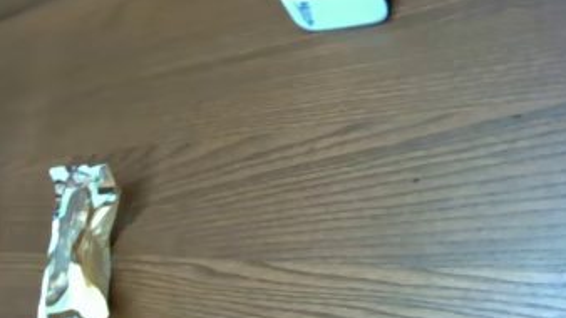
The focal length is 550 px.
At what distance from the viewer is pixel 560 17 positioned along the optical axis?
1.362ft

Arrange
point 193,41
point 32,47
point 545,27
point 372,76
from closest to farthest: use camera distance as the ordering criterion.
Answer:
point 545,27, point 372,76, point 193,41, point 32,47

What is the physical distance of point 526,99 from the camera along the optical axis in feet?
1.333

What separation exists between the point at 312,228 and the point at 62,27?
0.512 m

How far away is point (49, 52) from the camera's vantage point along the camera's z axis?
29.51 inches

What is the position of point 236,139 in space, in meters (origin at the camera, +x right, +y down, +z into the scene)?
(-0.046, -0.018, 0.526)

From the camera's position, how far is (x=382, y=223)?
0.426 m

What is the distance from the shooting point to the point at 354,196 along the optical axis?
1.463 ft

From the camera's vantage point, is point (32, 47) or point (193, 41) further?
point (32, 47)

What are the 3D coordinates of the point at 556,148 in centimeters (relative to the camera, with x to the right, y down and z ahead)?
(18.4, -0.7, 38.5)

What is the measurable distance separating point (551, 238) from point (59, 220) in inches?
17.57

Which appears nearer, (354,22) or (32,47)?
(354,22)

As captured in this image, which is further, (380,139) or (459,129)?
(380,139)

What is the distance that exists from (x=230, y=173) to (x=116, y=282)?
168 millimetres

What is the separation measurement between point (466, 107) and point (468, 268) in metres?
0.122

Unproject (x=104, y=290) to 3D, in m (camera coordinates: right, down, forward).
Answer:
(-0.180, 0.133, 0.528)

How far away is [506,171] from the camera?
0.396m

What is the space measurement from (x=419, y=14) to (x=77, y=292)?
39.9 cm

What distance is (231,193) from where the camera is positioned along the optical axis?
1.666 ft

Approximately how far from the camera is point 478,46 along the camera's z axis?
0.438 m

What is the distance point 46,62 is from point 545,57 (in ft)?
2.045

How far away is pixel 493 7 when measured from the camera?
1.454 feet

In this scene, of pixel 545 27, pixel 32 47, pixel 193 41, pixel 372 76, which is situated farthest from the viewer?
pixel 32 47
